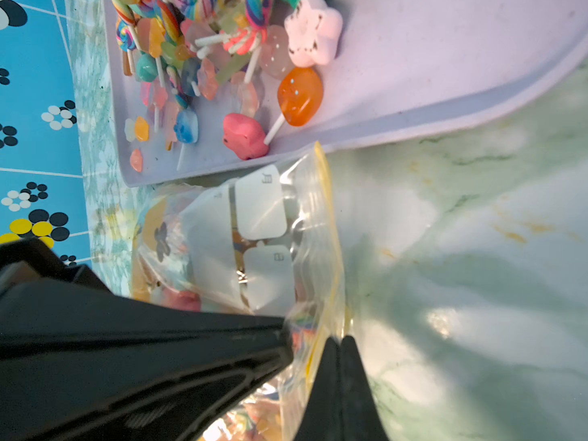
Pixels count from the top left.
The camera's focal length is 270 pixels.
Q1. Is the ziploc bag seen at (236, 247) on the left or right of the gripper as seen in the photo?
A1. Left.

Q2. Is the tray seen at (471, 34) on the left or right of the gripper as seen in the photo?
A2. Right.

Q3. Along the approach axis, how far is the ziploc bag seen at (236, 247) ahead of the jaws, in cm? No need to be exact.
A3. 3 centimetres.

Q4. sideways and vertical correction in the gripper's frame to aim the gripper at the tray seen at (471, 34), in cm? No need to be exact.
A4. Right 4 centimetres, up 9 centimetres.

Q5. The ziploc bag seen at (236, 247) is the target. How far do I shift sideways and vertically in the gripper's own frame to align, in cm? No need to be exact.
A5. Left 4 centimetres, up 2 centimetres.

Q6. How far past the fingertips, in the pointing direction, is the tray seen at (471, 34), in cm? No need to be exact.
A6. 3 centimetres.

